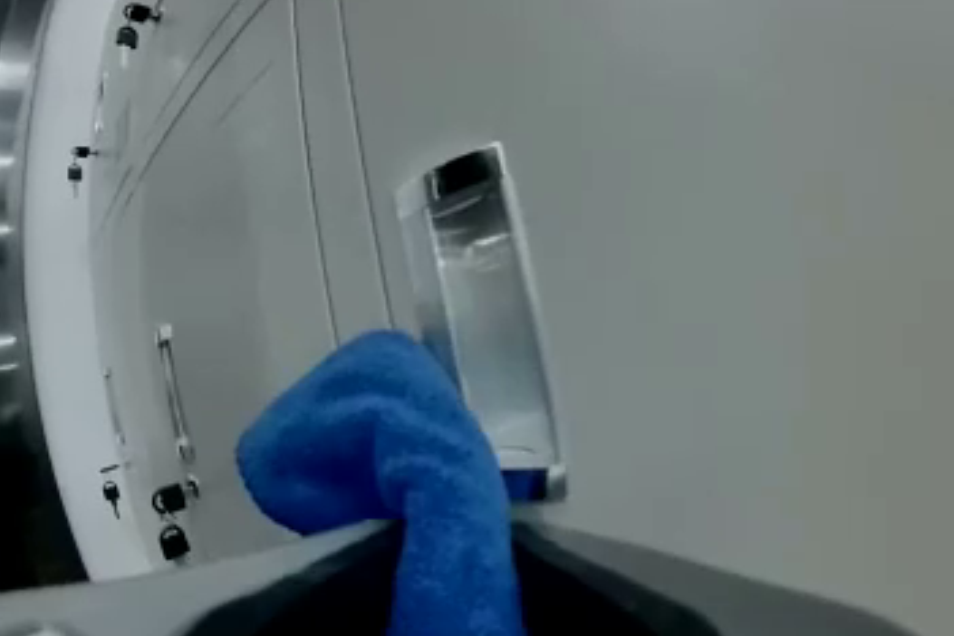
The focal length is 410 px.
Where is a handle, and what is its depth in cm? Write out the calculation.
Location: (487, 311)
Edge pixels: (451, 158), (503, 471)
Span in the image = √((503 - 451)² + (471 - 158)²) = 317 px
Real span ≈ 10.4 cm
Distance from the camera = focal length × real span / span in the image = 410 × 10.4 / 317 = 13.5 cm
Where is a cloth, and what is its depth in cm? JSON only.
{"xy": [436, 580], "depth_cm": 8.3}
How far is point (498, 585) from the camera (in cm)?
8.4
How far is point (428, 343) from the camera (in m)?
0.141
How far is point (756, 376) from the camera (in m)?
0.088
